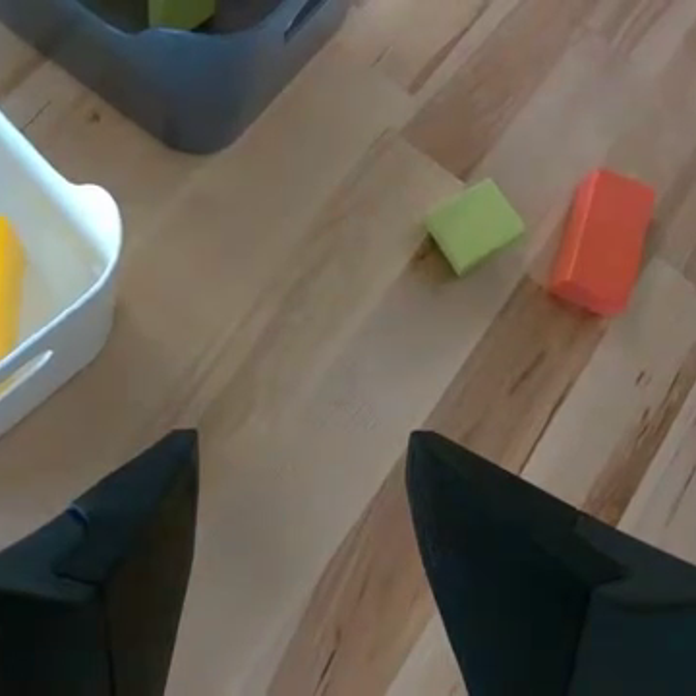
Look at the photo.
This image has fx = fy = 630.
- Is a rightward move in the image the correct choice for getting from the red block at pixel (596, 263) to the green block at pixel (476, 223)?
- No.
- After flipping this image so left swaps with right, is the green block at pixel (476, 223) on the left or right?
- Left.
